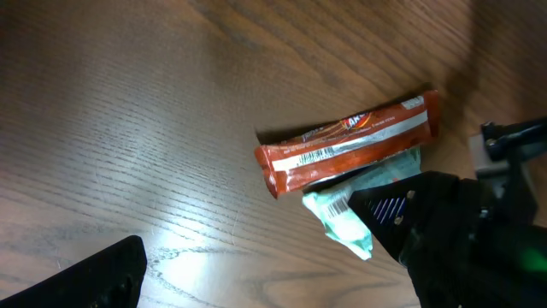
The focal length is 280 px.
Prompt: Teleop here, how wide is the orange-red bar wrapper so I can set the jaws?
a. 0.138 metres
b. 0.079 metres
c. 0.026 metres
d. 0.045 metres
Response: d.

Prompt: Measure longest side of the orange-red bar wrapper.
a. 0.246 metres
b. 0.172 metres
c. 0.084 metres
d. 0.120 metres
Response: b.

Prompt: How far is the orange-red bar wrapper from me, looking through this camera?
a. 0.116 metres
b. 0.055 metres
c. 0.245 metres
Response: c.

